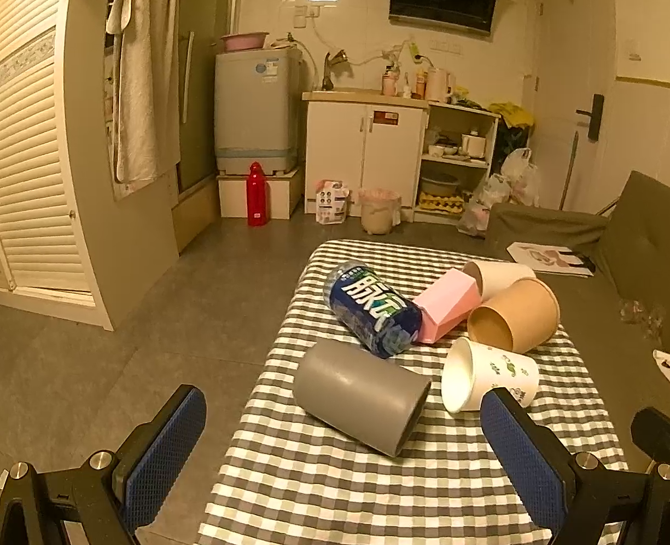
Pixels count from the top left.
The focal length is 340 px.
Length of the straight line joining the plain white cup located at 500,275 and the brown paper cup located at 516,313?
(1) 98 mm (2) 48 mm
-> 1
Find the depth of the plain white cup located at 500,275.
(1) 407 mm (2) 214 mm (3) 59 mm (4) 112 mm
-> 1
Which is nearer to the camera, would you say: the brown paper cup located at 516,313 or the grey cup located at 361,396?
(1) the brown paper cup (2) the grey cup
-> 2
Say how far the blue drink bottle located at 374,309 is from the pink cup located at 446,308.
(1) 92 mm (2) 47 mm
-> 1
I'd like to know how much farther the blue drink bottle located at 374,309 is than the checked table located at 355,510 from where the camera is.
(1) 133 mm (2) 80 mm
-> 1
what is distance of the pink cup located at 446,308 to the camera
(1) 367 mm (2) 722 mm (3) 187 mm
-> 1
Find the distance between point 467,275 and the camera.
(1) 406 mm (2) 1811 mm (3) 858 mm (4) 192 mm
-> 1
